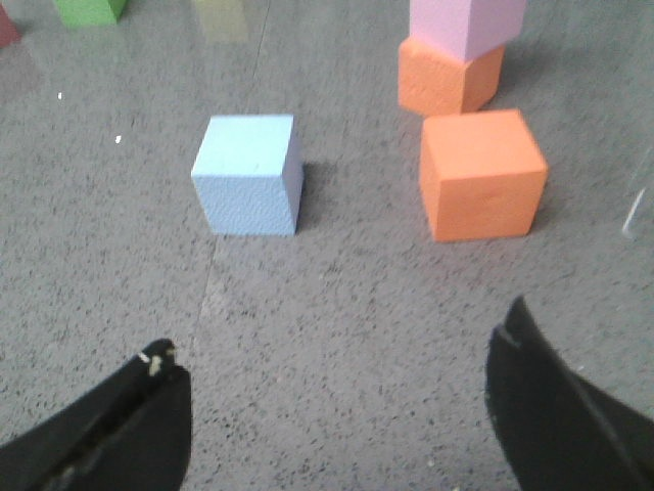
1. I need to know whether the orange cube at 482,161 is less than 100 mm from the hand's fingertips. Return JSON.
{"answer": false}
